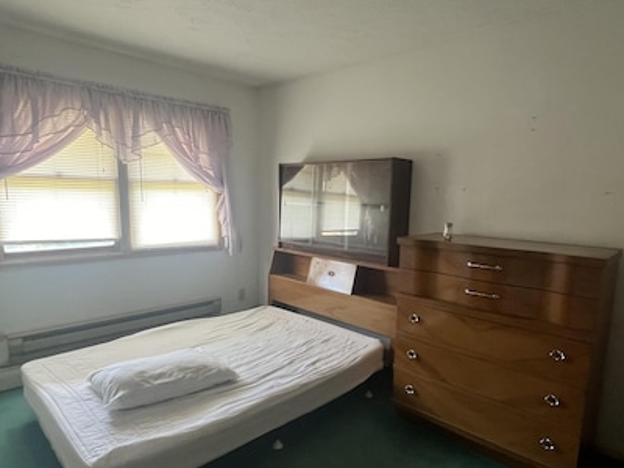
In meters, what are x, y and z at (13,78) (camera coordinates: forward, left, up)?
(2.65, 1.85, 0.96)

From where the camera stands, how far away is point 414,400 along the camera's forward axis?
2.26 metres

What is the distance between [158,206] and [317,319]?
1.64 metres

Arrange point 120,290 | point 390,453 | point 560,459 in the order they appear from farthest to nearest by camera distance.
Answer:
1. point 120,290
2. point 390,453
3. point 560,459

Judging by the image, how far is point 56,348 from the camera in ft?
9.59

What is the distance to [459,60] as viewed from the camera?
2.56 meters

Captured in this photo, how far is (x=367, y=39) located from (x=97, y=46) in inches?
74.3

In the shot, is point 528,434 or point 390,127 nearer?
point 528,434

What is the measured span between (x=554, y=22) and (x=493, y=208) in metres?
1.04

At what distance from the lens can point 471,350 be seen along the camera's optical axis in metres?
2.00

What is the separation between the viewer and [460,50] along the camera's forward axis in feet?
8.36

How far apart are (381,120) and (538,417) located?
2159 mm

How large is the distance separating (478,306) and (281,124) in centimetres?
250

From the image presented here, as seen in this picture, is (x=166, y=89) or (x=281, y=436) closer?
(x=281, y=436)

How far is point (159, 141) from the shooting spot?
331 centimetres

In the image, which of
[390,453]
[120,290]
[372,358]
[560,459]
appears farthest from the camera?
[120,290]

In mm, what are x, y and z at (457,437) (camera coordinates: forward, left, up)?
(2119, -817, -1140)

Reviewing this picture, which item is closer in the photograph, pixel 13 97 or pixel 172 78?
pixel 13 97

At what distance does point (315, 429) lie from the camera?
2262 mm

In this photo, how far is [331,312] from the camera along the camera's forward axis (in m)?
3.08

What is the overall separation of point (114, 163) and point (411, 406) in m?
2.76

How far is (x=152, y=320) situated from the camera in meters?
3.38

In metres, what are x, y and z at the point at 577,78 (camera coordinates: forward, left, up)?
(2.09, -1.41, 0.81)
